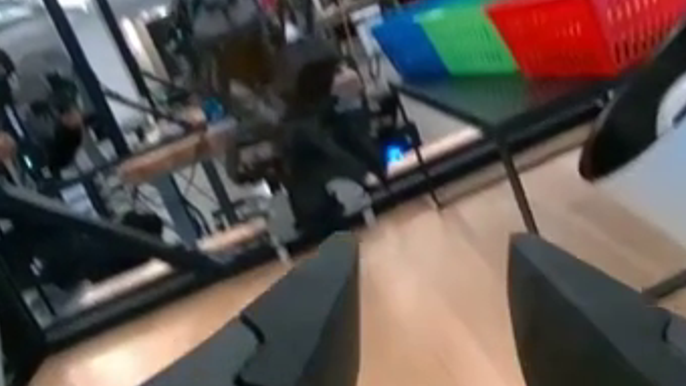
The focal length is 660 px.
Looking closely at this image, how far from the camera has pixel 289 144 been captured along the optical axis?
57.5 centimetres

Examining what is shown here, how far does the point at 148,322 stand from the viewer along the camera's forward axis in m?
0.756

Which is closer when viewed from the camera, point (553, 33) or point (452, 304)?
point (553, 33)

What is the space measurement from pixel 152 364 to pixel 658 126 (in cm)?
51.5

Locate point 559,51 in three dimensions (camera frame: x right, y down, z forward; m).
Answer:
(0.138, -0.090, 0.406)

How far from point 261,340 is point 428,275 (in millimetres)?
531

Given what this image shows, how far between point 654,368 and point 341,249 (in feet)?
0.153

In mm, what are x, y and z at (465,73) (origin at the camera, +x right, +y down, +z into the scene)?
(103, -101, 545)

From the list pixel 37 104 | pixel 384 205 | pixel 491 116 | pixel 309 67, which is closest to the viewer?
pixel 491 116

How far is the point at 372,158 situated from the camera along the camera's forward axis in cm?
57.5

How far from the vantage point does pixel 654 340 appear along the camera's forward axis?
0.069 metres

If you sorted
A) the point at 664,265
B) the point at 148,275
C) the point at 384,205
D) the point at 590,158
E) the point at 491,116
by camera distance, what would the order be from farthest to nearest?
the point at 148,275
the point at 384,205
the point at 664,265
the point at 491,116
the point at 590,158

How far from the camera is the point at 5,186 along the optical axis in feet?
2.394

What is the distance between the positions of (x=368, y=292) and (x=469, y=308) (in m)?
0.121

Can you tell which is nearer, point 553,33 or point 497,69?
point 553,33

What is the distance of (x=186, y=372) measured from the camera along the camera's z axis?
2.51 inches

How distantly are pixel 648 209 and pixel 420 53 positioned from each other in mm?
352

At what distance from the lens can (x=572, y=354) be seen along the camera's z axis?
8.1cm

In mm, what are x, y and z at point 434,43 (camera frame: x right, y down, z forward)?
(81, -130, 563)

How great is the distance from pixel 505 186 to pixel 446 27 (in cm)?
24.2

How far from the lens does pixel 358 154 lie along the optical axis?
1.899 feet

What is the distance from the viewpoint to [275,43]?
594 millimetres

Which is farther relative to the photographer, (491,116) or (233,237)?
(233,237)
